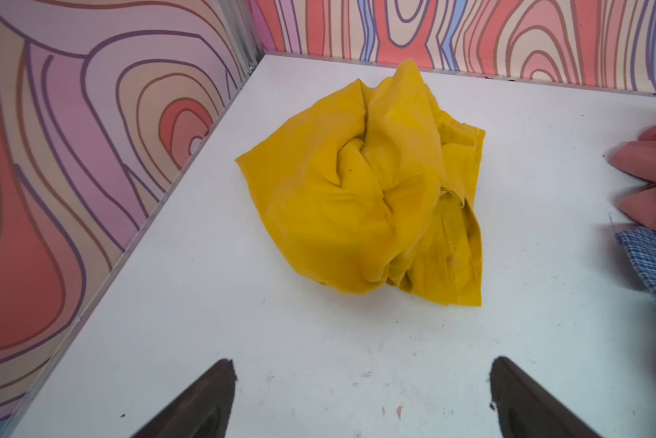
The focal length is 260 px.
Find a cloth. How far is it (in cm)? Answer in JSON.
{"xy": [360, 176], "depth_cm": 21.8}
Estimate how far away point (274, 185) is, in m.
0.273
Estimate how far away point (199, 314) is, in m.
0.250
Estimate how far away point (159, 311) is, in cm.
25.3
